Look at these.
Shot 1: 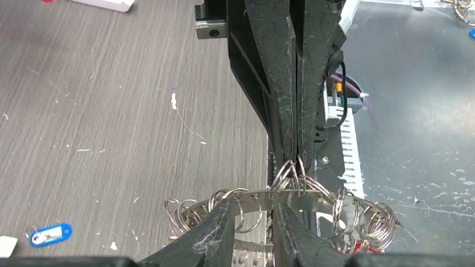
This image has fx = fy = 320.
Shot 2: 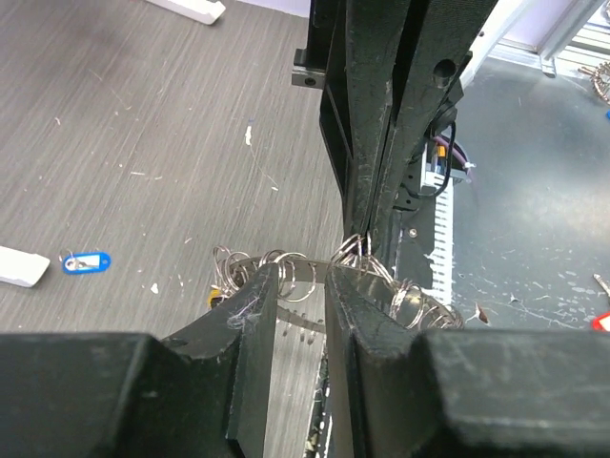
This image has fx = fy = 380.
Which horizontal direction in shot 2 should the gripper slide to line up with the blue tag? left
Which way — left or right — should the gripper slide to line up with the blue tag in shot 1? left
